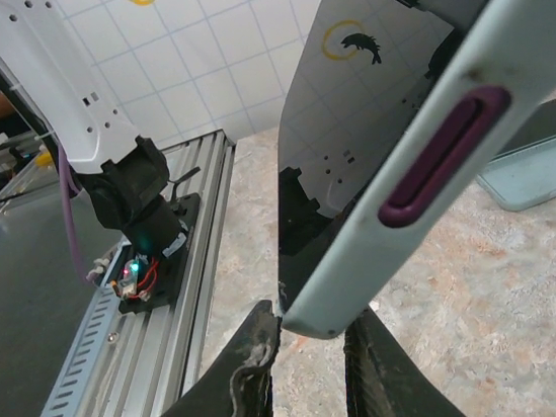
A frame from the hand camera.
Q: What is the depth of the purple-lined port relative to the phone case located at x=554, y=168, as seen from the camera: closer or farther?
A: closer
Q: which way from the phone case located at x=554, y=168 are the jaws in the image, right or left?
A: left
Q: Identify the direction, left or right, in which the purple-lined port must move to be horizontally centred in the picture.
A: left
